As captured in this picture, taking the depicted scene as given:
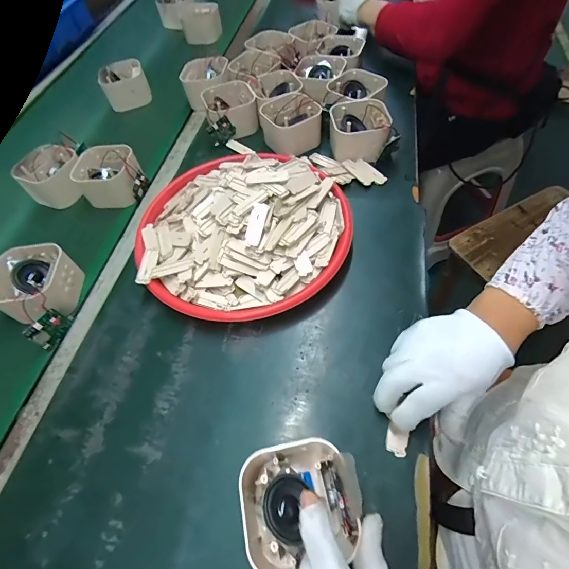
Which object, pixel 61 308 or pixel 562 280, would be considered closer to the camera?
pixel 562 280

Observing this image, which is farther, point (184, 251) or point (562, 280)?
point (184, 251)

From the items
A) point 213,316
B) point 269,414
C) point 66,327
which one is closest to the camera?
point 269,414

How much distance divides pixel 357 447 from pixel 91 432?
28.1 centimetres

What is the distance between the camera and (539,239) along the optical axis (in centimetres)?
35.6

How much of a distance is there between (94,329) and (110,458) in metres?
0.16

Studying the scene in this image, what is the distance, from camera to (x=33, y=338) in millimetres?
426

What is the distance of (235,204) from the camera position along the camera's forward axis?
46.9cm

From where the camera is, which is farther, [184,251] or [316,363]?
[184,251]

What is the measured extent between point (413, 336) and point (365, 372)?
75 millimetres

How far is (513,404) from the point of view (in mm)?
406

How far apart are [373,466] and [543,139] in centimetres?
166.9

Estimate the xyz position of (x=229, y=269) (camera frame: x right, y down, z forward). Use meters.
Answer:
(-0.071, -0.019, 0.449)

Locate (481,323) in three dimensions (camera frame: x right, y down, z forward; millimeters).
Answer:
(189, 38, 332)

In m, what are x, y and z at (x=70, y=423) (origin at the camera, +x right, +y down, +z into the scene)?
(-0.234, 0.151, 0.378)

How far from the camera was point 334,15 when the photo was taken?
0.77m

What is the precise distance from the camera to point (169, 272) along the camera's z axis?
1.448ft

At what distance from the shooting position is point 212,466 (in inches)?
13.69

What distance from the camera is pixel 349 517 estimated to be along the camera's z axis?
281mm

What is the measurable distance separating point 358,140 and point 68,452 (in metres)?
0.56

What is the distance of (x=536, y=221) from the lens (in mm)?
753

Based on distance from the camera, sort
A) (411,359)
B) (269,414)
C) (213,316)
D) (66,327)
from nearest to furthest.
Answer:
1. (411,359)
2. (269,414)
3. (213,316)
4. (66,327)

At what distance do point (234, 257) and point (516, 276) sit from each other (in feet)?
1.03
